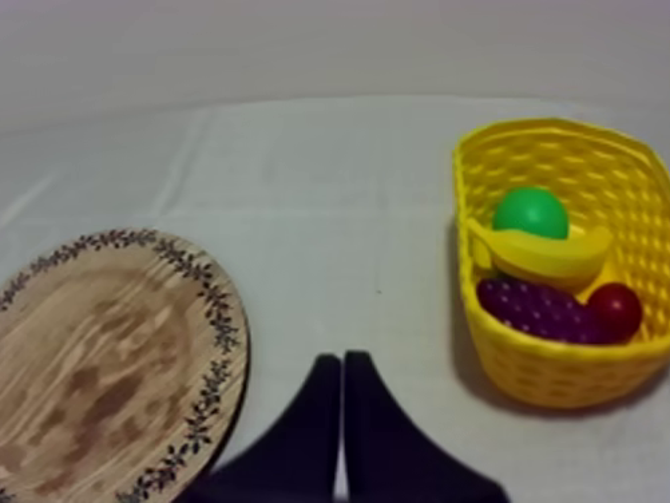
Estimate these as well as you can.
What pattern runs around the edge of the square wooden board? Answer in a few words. The board is round; dark leafy pattern.
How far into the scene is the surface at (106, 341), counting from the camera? approx. 41.0 centimeters
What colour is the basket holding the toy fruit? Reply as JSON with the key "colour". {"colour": "yellow"}
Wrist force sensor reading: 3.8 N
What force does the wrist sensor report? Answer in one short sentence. The wrist force sensor reports 3.8 N.
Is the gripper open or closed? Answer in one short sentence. The gripper is closed, or very nearly so, with its fingertips close together.
